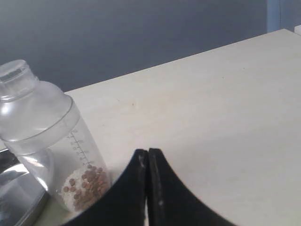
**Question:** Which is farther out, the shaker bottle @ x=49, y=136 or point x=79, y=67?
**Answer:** point x=79, y=67

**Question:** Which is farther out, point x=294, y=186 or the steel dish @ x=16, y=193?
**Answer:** steel dish @ x=16, y=193

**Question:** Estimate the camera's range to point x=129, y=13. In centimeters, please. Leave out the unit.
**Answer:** 83.9

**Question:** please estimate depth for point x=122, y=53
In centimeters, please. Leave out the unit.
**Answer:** 92.4

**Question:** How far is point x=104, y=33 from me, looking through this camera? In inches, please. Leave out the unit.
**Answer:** 34.5

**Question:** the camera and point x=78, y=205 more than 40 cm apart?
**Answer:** No.

